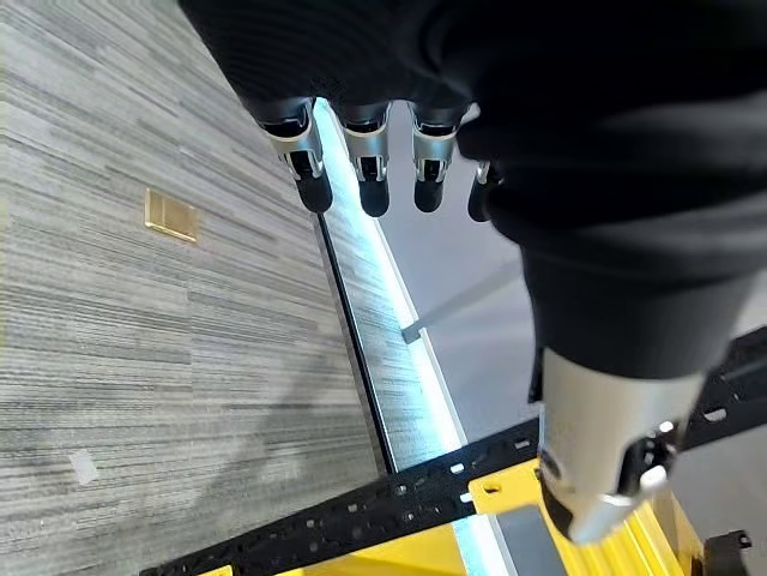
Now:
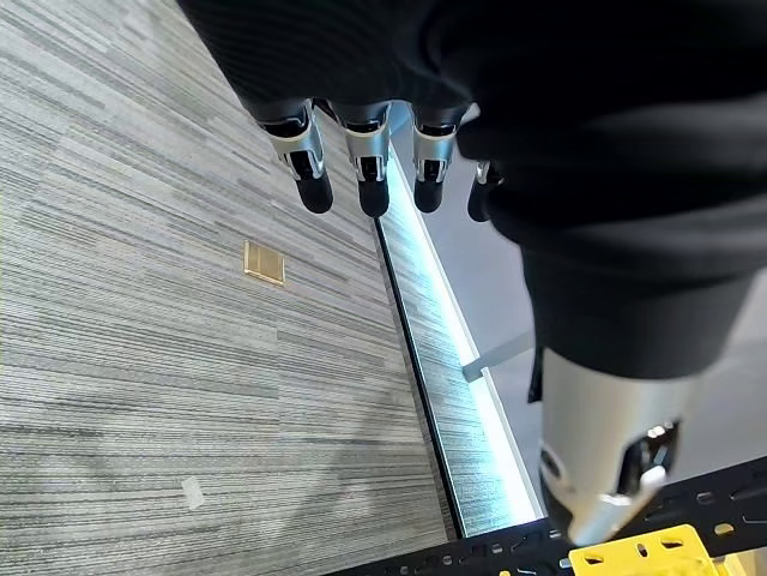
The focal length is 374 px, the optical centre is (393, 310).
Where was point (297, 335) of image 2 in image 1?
[214, 296]
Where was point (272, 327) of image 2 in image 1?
[182, 286]
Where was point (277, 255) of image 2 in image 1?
[187, 207]
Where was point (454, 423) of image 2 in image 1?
[392, 383]
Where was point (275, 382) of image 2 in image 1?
[186, 346]
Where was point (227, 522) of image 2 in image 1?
[128, 496]
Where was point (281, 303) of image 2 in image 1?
[192, 261]
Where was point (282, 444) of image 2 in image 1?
[195, 412]
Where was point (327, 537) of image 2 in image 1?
[251, 502]
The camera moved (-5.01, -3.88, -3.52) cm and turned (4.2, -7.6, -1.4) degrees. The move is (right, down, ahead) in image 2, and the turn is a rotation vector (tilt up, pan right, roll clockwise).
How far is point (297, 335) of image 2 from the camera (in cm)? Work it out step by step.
In image 1: (214, 296)
Lens distortion: small
Without the rotation = (214, 296) rotated by (-4.2, 7.6, 1.4) degrees = (272, 320)
Parallax in x = 272 − 297 = -25 px
Pixels from centre = 272 − 393 = -121 px
Depth = (focal length × move right − pixels from centre × move ahead) ÷ parallax = (374 × (-5.01) − (-121) × (-3.52)) ÷ (-25) = (-1873.74 − 425.92) ÷ (-25) = -2299.66 ÷ (-25) = 92.0 cm
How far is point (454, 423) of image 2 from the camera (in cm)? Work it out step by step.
In image 1: (392, 383)
Lens distortion: small
Without the rotation = (392, 383) rotated by (-4.2, 7.6, 1.4) degrees = (440, 413)
Parallax in x = 440 − 454 = -14 px
Pixels from centre = 440 − 393 = 47 px
Depth = (focal length × move right − pixels from centre × move ahead) ÷ parallax = (374 × (-5.01) − 47 × (-3.52)) ÷ (-14) = (-1873.74 − (-165.44)) ÷ (-14) = -1708.3 ÷ (-14) = 122.0 cm
